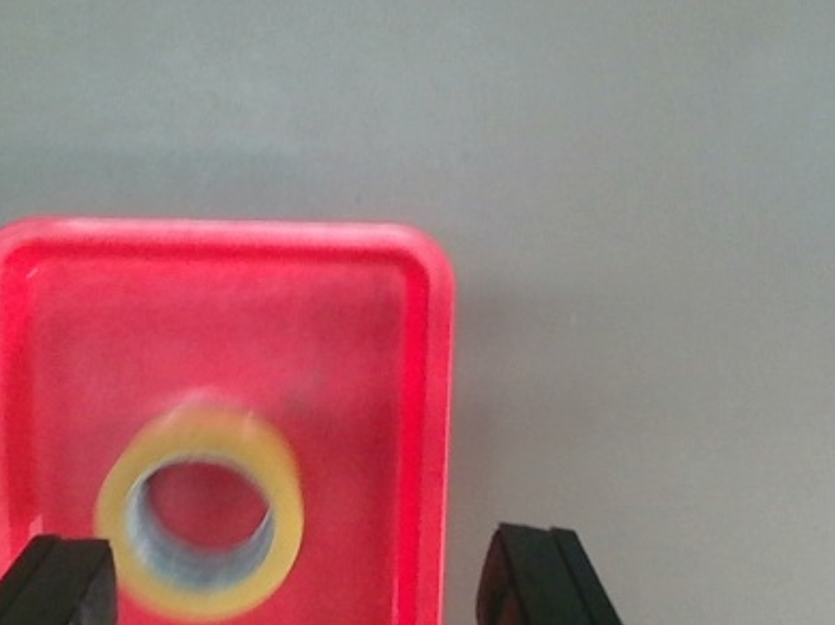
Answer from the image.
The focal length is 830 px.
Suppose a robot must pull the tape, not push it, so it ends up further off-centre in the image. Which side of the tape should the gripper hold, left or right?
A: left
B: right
A

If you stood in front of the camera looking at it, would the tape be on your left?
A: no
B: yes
A

